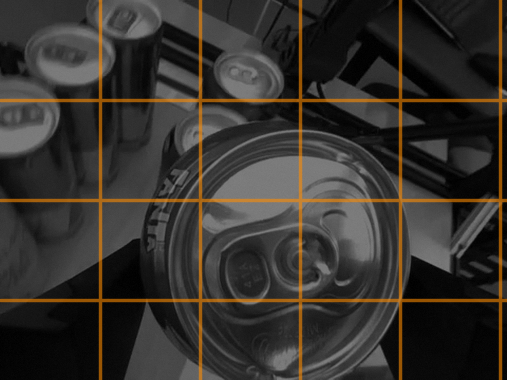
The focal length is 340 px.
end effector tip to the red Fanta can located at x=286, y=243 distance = 4cm
